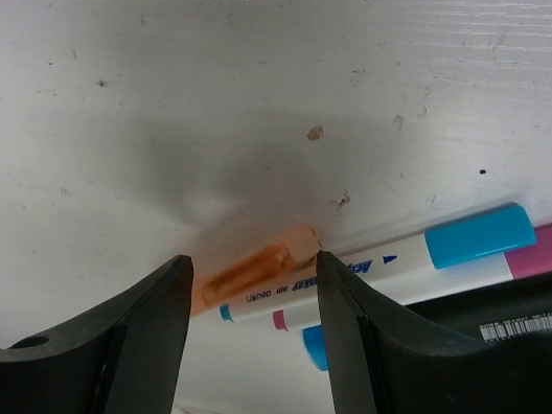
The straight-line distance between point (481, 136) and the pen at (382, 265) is 0.053 metres.
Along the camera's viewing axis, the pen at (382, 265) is 0.144 metres out.
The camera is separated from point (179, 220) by 0.161 metres.
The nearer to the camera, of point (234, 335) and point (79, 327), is point (79, 327).
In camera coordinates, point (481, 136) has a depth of 0.116 metres.
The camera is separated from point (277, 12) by 0.107 metres.
